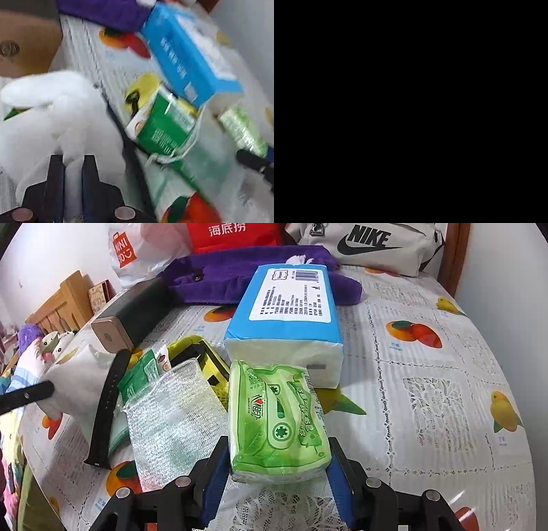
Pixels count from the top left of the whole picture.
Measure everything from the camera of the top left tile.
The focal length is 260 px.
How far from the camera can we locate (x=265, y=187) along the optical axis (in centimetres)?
34.2

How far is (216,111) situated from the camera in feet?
1.161

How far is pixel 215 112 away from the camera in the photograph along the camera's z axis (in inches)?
13.81

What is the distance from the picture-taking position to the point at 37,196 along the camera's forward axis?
0.084 m

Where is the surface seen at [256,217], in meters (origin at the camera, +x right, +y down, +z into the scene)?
(0.162, 0.133, 0.294)

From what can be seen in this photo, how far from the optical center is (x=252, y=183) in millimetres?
324

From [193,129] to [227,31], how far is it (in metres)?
0.685

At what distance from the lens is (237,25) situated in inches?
31.06

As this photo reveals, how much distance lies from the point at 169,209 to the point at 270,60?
653 mm

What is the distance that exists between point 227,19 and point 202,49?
1.895 feet

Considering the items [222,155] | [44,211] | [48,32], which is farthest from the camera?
[222,155]

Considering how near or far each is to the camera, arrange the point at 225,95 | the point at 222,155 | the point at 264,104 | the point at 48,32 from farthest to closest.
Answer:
1. the point at 264,104
2. the point at 225,95
3. the point at 222,155
4. the point at 48,32

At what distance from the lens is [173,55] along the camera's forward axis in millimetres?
341

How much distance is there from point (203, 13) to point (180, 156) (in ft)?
1.954

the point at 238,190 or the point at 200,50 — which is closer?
the point at 238,190

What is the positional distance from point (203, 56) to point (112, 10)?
0.133m

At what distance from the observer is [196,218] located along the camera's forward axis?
239 mm

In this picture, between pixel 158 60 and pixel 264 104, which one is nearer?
pixel 158 60

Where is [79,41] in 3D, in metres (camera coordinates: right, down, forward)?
(-0.066, -0.083, 0.297)

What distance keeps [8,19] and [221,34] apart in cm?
61.8

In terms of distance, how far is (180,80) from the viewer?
1.104ft

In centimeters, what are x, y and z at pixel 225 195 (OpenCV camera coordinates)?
(10.6, 9.5, 28.0)
